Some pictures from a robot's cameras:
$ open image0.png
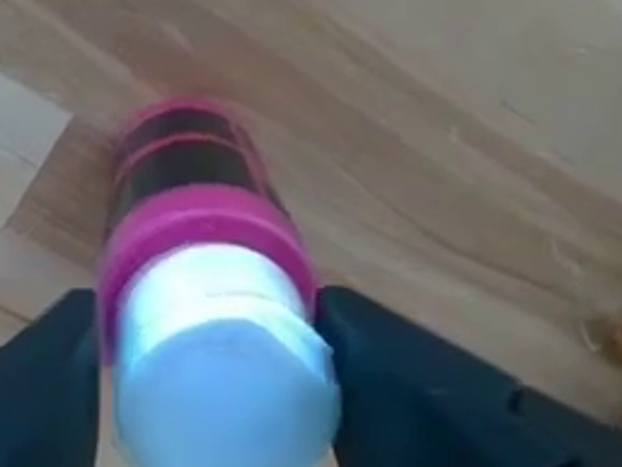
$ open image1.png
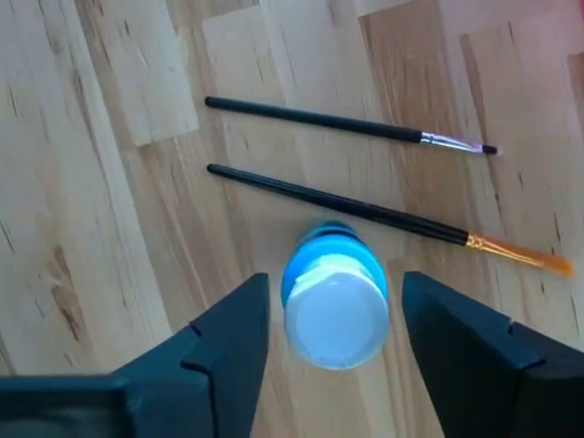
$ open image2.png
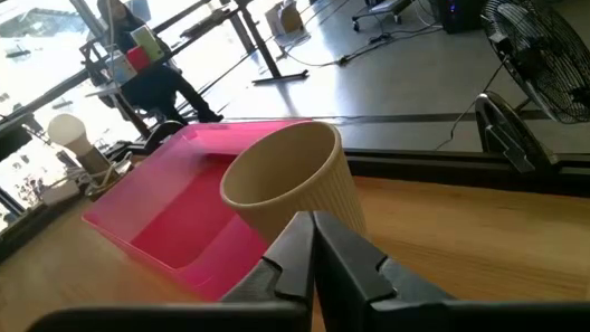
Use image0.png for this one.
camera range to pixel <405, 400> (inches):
3.2
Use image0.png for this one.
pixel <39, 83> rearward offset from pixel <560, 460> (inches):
4.0
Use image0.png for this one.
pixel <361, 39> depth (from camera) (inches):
7.3
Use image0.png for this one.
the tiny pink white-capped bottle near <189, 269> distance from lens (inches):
3.9
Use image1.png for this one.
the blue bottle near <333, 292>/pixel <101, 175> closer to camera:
blue bottle near <333, 292>
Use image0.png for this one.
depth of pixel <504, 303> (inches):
8.8
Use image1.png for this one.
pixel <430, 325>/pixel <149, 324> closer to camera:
pixel <430, 325>
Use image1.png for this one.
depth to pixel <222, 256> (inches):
8.0
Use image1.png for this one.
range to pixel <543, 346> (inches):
2.5
